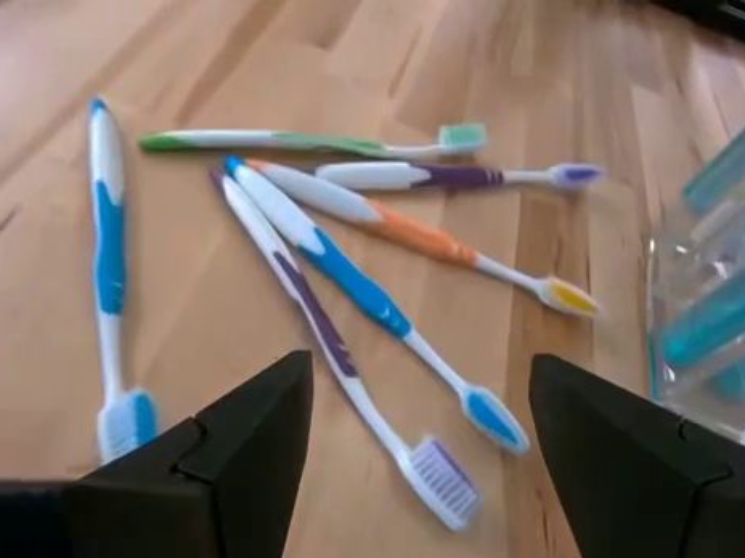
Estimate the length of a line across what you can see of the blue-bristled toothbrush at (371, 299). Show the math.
True size: about 18.7 cm
Edges: (227, 157), (525, 449)
Apparent size = sqrt((525 - 227)^2 + (449 - 157)^2) = 417 px
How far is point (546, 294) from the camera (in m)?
0.25
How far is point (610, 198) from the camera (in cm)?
33.0
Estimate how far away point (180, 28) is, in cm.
30.3
